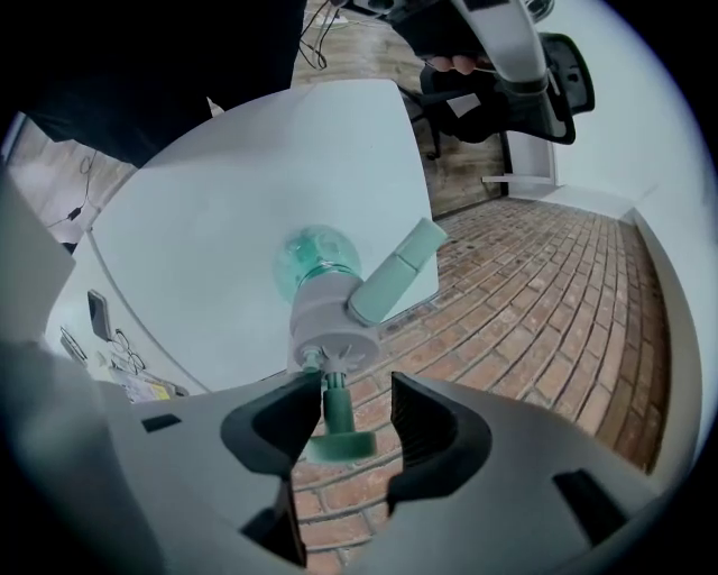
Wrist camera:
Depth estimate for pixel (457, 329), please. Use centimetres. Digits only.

38.1

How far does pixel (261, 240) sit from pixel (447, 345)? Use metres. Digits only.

0.458

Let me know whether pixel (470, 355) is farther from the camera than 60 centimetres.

no

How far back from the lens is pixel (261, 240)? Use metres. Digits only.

0.299

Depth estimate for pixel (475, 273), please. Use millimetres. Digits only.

528

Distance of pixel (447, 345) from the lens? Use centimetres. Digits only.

35.7

